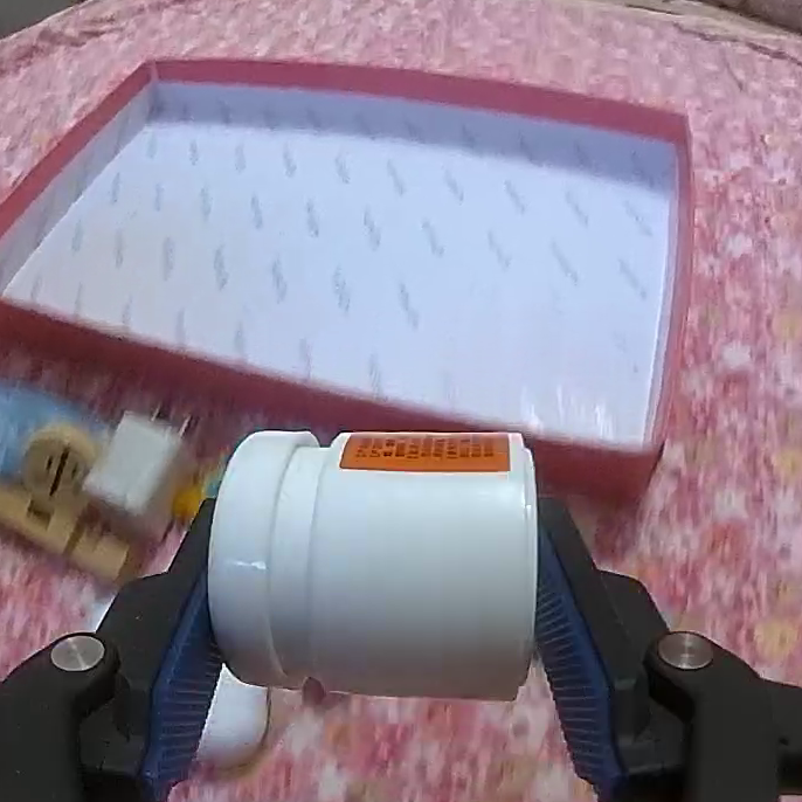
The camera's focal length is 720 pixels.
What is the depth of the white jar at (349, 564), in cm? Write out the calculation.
Real size ≈ 4.2 cm
Opposite edges: (208, 564), (536, 566)
Size in pixels = √((536 - 208)² + (566 - 564)²) = 328 px
Depth = focal length × real size / size in pixels = 720 × 4.2 / 328 = 9.2 cm
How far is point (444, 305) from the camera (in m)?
0.268
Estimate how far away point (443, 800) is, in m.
0.161
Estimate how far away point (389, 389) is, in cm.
24.6
